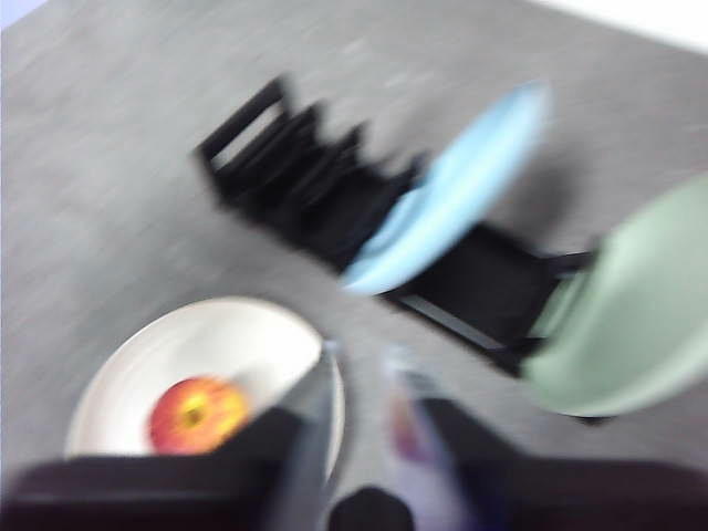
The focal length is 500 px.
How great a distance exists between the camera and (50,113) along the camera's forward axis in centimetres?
59.0

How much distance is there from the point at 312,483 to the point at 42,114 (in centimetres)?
65.5

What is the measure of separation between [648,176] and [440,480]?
0.520m

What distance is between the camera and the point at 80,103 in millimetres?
597

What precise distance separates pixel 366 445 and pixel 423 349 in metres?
0.092

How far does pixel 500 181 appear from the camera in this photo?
0.294 meters

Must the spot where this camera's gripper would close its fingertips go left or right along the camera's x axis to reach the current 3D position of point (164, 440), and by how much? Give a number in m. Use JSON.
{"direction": "left", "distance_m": 0.128}

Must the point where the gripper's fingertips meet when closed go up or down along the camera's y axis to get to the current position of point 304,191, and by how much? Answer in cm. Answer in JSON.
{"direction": "up", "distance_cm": 8.8}

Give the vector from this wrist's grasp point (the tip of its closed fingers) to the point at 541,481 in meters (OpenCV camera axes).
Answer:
(0.020, -0.002, -0.079)

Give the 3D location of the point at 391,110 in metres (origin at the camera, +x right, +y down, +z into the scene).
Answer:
(0.032, -0.175, 0.567)

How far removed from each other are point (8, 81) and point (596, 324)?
72.1cm

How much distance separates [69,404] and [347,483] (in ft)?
0.781

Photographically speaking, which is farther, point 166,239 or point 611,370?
point 166,239

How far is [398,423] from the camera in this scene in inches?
4.23

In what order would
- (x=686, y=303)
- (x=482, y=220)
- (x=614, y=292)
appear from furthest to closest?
(x=482, y=220), (x=614, y=292), (x=686, y=303)

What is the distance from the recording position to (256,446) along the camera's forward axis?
0.266 feet

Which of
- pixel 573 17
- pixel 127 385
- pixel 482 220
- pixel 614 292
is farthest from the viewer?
pixel 573 17

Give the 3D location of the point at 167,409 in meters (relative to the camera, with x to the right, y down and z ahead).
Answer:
(-0.130, 0.097, 0.334)

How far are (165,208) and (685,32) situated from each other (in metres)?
0.624

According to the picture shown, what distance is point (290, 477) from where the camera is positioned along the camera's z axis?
75mm

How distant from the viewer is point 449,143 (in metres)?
0.537

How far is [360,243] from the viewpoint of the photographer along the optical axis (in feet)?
1.416

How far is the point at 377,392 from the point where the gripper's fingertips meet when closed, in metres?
0.285

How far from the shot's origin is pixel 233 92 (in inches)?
23.35

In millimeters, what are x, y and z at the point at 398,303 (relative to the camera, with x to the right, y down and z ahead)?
(31, 35, 433)

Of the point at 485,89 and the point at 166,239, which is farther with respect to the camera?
the point at 485,89

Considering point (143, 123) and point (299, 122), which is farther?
point (143, 123)
